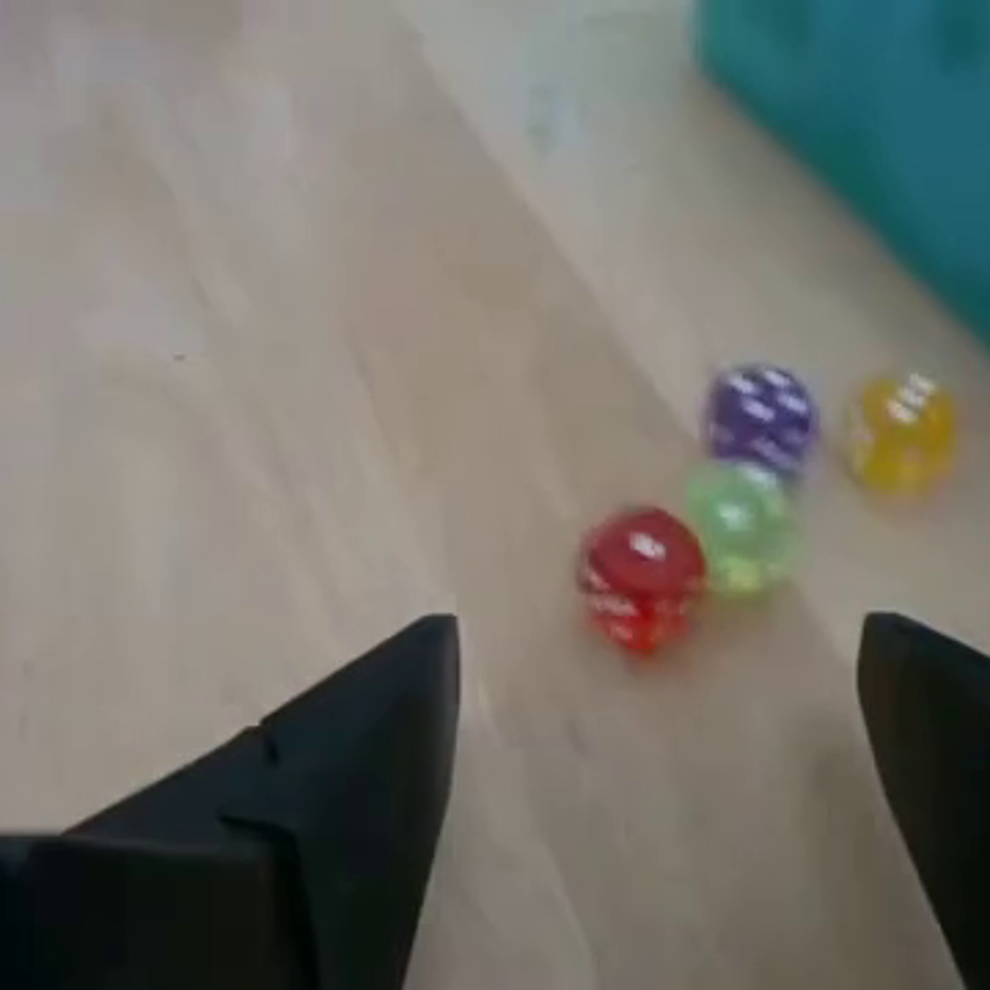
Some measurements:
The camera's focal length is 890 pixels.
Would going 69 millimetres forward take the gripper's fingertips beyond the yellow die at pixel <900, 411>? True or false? true
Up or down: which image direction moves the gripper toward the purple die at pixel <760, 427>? up
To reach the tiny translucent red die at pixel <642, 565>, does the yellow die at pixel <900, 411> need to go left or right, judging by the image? left
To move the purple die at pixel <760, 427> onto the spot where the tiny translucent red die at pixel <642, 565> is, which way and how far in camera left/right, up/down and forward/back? left by 20 millimetres / down by 20 millimetres / back by 19 millimetres
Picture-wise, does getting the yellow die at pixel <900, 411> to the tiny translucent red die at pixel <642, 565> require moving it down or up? down
